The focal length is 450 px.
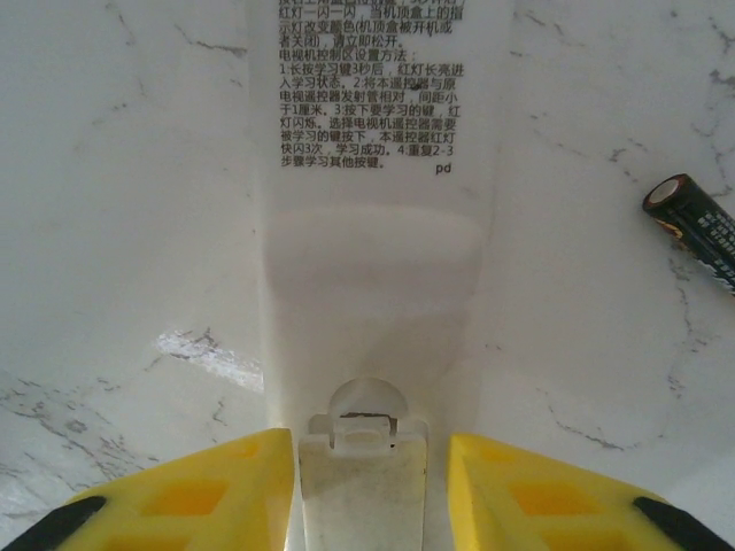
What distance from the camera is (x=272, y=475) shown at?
77mm

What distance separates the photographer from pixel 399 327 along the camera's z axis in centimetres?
9.0

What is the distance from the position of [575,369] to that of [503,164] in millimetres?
53

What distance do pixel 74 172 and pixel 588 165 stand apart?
0.388 ft

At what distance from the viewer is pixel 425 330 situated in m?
0.090

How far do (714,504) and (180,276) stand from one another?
0.490 ft

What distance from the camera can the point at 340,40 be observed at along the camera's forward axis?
0.257 ft

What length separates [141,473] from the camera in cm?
7.1

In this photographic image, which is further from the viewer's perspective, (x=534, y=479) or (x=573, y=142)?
(x=573, y=142)

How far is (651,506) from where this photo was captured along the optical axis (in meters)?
0.061

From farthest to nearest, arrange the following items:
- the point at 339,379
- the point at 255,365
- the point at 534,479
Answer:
the point at 255,365
the point at 339,379
the point at 534,479

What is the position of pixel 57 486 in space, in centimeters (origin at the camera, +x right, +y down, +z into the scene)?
(-9.0, 6.0, 13.0)

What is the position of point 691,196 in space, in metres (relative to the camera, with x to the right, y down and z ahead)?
(0.065, -0.017, 0.090)

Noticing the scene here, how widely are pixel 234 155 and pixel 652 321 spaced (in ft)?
0.345

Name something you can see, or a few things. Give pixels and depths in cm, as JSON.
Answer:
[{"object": "batteries", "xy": [695, 224], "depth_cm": 9.1}, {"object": "remote control", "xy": [379, 172], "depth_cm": 8.3}]

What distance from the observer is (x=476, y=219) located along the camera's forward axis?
8.5 cm

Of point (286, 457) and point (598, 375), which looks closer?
point (286, 457)

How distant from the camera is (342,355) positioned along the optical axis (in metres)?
0.092
